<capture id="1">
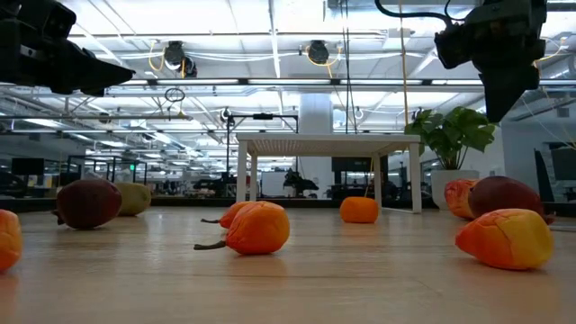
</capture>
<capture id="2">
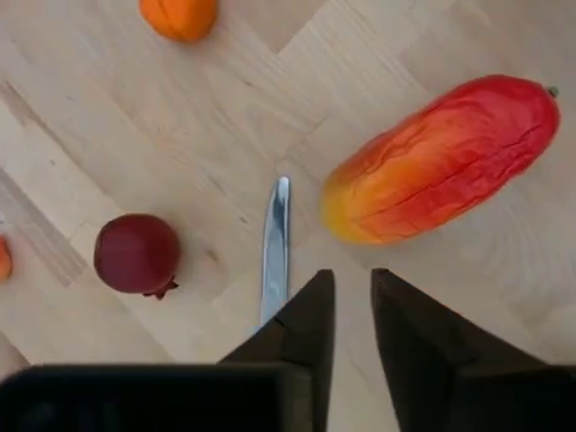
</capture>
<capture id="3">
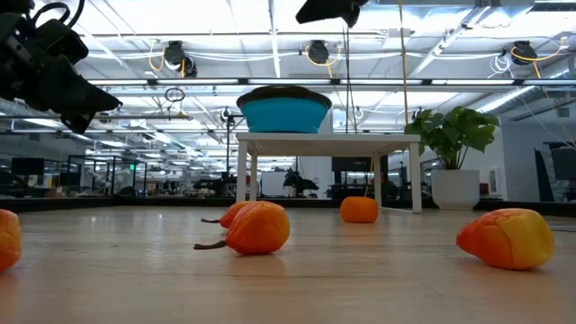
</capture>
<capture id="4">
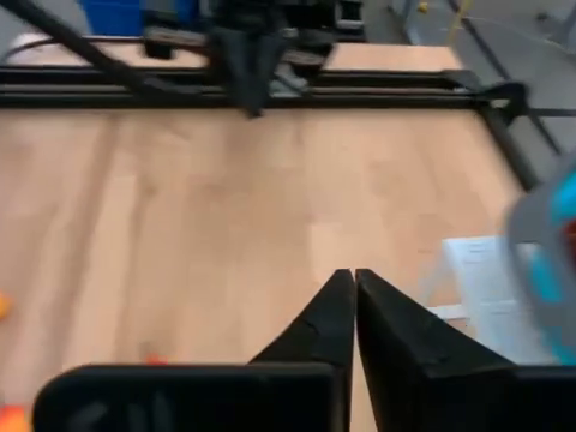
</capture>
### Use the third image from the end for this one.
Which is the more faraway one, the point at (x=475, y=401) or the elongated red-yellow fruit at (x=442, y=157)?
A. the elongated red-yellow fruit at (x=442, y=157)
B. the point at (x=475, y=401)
A

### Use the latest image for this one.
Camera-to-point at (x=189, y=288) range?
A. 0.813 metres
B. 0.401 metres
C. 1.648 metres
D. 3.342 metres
B

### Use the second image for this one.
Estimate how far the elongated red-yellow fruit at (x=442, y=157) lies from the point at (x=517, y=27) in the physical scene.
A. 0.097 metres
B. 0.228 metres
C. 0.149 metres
A

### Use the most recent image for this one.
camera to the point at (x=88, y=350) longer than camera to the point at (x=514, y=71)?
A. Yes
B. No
B

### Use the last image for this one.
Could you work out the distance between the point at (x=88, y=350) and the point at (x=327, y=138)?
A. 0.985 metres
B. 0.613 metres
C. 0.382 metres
C

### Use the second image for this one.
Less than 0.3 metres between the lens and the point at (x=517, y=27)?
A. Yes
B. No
A

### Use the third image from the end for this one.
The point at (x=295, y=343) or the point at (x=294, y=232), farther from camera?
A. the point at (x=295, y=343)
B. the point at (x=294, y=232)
B

